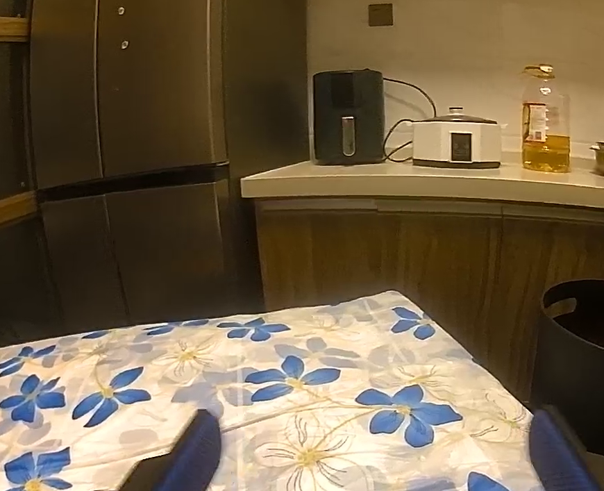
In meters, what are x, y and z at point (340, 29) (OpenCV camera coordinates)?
(0.111, -0.796, 1.432)

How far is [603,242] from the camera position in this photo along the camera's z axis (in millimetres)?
834

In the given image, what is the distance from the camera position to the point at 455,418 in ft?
1.18

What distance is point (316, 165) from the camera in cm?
129.4

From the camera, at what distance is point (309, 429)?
0.35 metres

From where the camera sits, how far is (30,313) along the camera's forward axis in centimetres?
127.8

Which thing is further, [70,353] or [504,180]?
[504,180]

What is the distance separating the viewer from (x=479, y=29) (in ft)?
4.19

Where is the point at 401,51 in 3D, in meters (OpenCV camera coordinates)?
(0.324, -0.696, 1.386)

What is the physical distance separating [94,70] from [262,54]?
0.47 meters

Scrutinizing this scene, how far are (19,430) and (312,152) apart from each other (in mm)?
1368

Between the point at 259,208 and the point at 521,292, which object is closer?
the point at 521,292

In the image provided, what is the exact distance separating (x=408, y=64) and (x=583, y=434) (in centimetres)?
134.4

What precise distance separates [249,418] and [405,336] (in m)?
0.26

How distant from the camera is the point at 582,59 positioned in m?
1.17

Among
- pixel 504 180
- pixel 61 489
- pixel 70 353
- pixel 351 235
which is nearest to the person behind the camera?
pixel 61 489

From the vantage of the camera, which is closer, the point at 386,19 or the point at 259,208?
the point at 259,208

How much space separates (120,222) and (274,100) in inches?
22.33

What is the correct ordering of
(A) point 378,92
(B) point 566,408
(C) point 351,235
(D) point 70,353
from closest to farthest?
(B) point 566,408
(D) point 70,353
(C) point 351,235
(A) point 378,92

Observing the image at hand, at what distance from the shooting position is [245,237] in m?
1.11

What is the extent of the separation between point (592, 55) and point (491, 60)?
0.38 m

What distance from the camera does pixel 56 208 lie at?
1.18 meters

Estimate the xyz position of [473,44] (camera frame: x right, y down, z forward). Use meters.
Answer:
(0.562, -0.723, 1.299)
